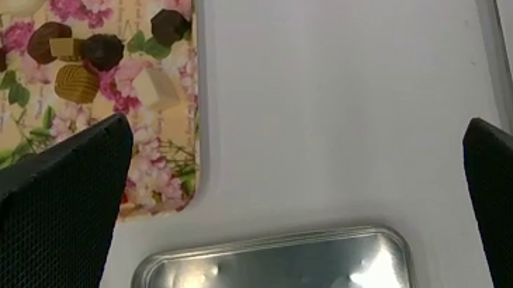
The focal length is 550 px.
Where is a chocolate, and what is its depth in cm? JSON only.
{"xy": [101, 51], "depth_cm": 40.4}
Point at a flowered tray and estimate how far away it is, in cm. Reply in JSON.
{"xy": [4, 117], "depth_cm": 42.5}
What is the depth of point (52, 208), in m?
0.105
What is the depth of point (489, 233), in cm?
13.3
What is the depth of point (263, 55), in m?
0.393
